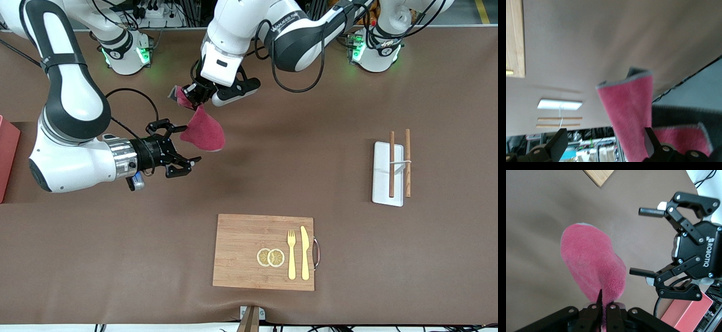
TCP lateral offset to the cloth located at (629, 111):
right: 3 centimetres
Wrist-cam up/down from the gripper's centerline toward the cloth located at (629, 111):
up
